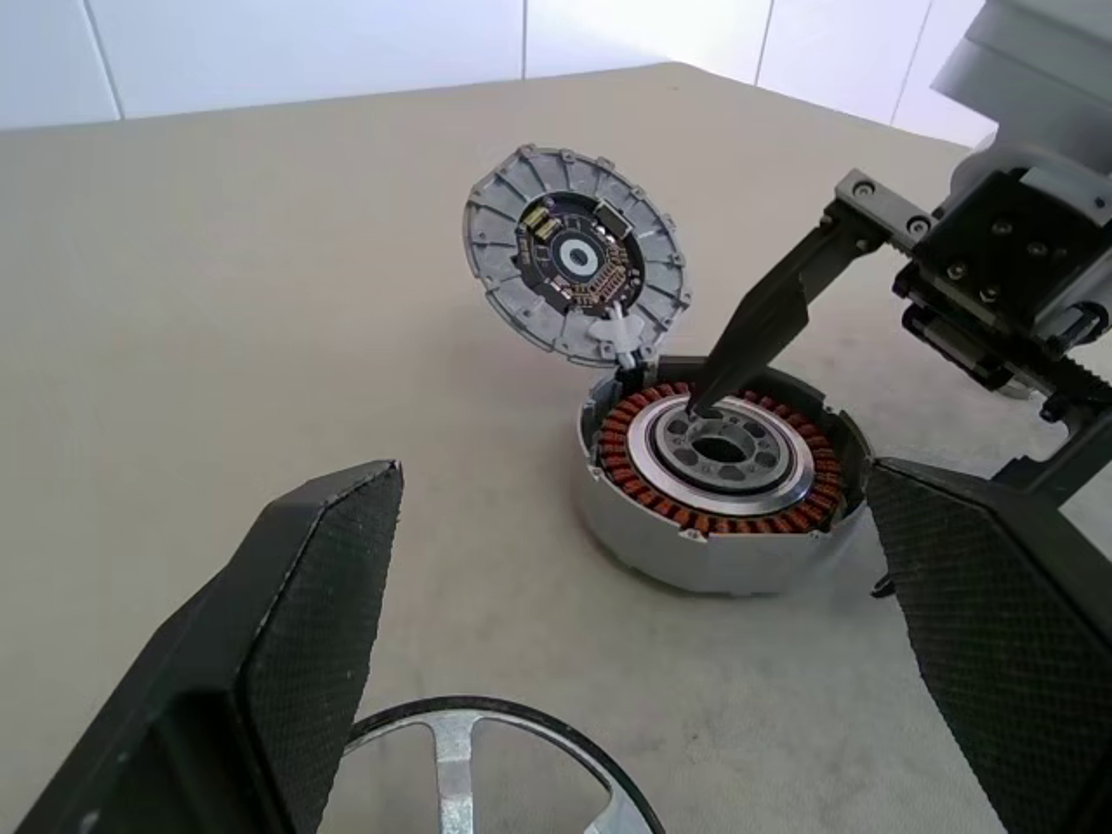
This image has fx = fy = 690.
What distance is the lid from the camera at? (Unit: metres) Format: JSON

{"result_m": 0.243}

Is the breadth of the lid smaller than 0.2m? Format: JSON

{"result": true}

